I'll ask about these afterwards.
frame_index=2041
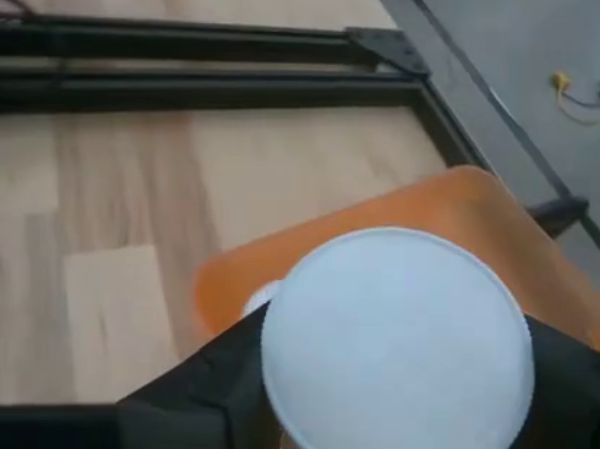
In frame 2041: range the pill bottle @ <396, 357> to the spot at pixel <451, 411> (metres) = 0.011
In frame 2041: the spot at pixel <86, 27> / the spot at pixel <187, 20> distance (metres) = 0.095
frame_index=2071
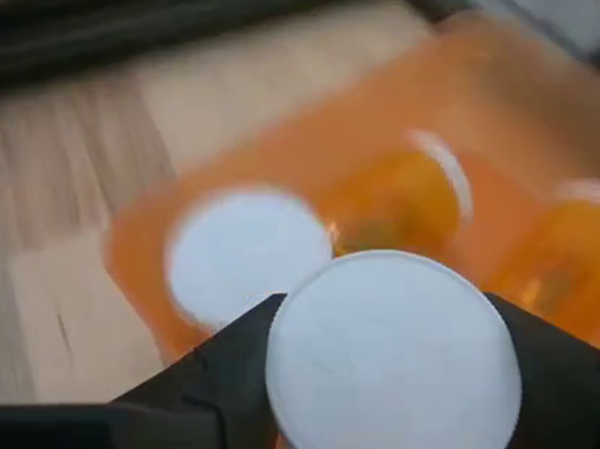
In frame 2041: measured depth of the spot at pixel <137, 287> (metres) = 0.249
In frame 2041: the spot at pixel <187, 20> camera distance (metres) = 0.397
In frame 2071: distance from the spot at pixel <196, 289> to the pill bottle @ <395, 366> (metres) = 0.066
